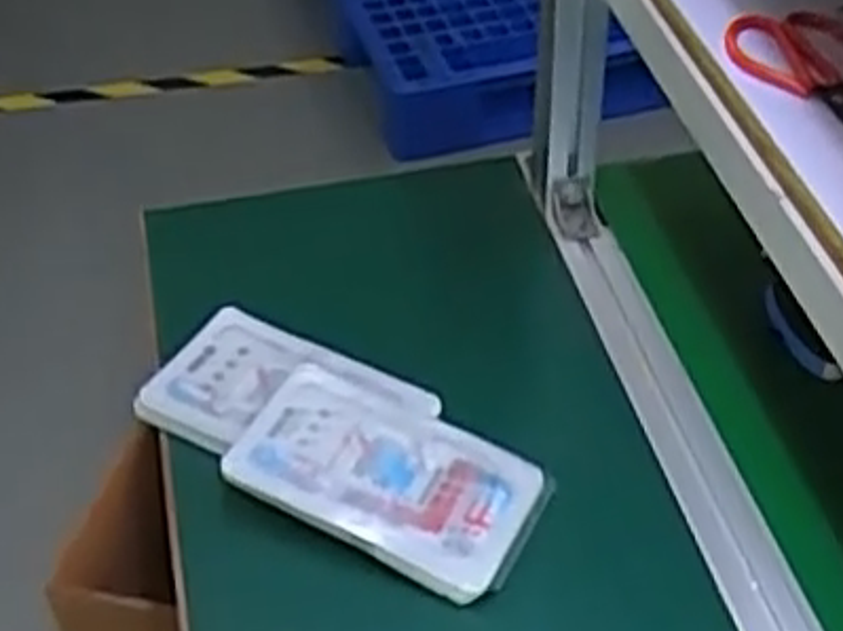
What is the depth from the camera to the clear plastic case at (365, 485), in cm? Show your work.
Edge pixels: (260, 410), (521, 548)
Real size across the view ≈ 17.4 cm
Size in pixels = sqrt((521 - 260)^2 + (548 - 410)^2) = 295 px
Focal length ≈ 1270 px
Depth = focal length * real size / size in pixels = 1270 * 17.4 / 295 = 74.9 cm
